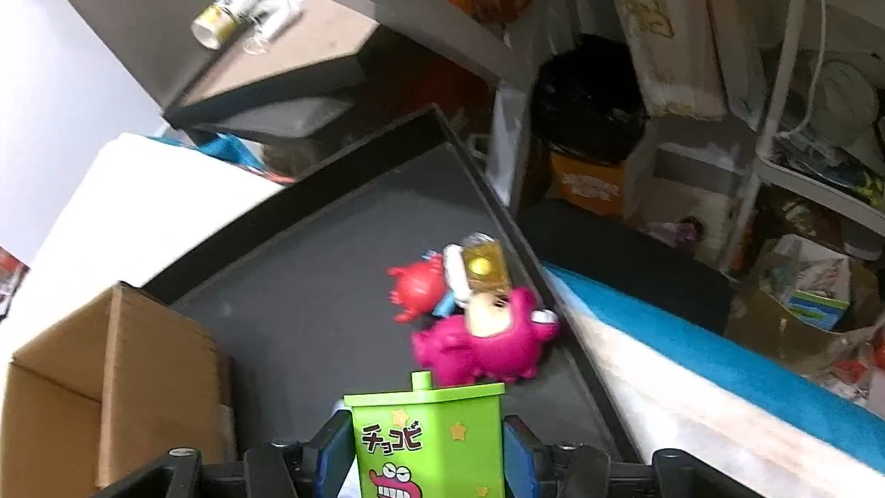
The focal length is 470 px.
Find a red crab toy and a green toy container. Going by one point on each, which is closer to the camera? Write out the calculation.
Red crab toy: at (419, 288), depth: about 23.6 cm
Green toy container: at (426, 446), depth: about 11.7 cm
Compare the depths: 11.7 < 23.6
Closer: green toy container
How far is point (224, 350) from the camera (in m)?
0.293
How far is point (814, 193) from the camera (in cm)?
39.9
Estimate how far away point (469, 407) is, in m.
0.122
